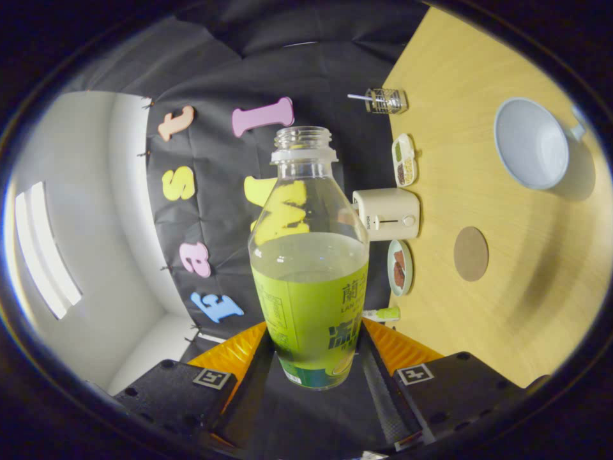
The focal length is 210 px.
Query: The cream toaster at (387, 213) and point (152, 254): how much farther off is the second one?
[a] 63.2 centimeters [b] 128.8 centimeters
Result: a
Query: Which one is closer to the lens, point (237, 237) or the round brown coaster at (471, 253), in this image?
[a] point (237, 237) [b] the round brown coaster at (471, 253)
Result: b
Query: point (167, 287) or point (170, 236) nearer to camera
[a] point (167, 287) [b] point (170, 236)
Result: b
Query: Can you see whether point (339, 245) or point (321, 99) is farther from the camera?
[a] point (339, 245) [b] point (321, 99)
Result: b
